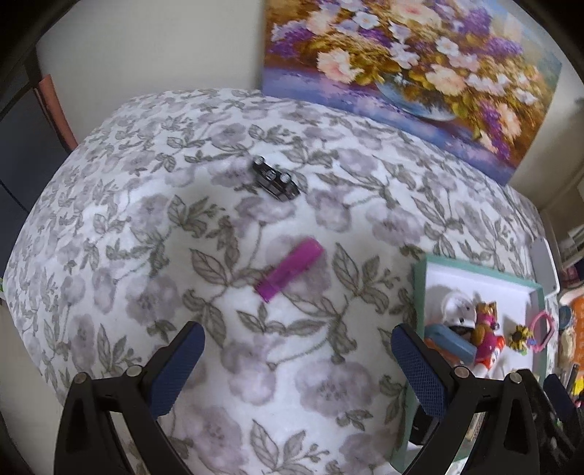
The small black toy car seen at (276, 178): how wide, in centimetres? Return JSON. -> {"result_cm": 3.0}
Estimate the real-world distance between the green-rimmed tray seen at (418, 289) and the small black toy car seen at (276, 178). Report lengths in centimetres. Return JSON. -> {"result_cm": 19.6}
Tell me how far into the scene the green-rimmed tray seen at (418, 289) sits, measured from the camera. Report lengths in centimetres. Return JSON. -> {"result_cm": 20.7}
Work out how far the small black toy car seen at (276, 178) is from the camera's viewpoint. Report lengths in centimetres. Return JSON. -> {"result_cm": 24.0}
